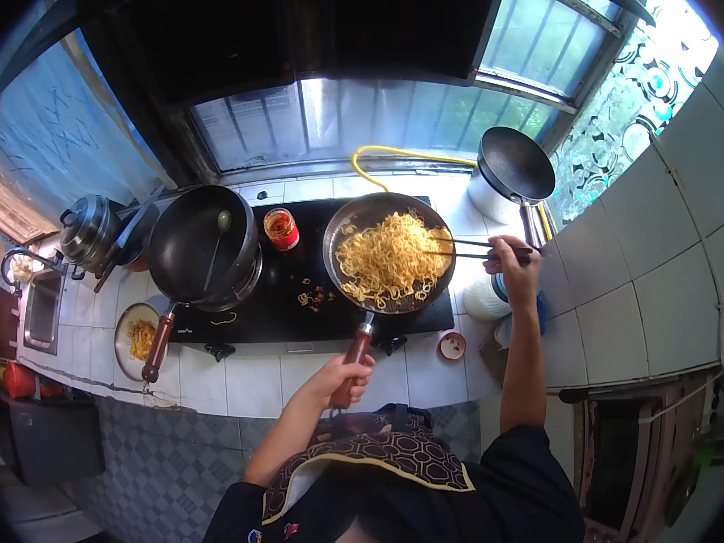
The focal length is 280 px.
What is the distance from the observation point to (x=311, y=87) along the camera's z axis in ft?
2.09

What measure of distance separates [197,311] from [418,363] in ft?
1.78

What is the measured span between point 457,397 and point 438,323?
195 millimetres

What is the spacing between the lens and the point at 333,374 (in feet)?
1.33

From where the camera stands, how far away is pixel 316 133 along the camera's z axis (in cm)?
78.5

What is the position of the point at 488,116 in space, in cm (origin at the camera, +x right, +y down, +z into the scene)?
(40.8, -50.5, 73.5)

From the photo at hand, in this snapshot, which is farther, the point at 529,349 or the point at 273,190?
the point at 273,190

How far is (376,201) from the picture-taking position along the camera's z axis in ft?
2.12

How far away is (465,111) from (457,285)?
54.0 cm

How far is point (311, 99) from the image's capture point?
2.221ft

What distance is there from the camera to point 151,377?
37.2cm

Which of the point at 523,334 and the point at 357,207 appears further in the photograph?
the point at 357,207

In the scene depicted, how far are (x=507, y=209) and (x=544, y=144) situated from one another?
293mm

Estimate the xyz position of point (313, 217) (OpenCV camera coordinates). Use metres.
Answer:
(-0.125, -0.140, 0.708)

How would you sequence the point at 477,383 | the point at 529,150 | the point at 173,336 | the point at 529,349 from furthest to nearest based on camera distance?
the point at 529,150, the point at 477,383, the point at 173,336, the point at 529,349

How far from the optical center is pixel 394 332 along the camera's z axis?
625 mm

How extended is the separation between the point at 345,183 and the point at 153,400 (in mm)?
865

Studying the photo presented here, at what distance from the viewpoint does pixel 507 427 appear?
1.101ft

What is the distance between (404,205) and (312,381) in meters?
0.46

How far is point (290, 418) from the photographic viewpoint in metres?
0.38

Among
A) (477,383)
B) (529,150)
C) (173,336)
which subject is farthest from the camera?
(529,150)

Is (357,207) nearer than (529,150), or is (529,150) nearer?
(357,207)

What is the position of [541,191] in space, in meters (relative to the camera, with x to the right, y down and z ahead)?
(0.519, -0.235, 0.660)
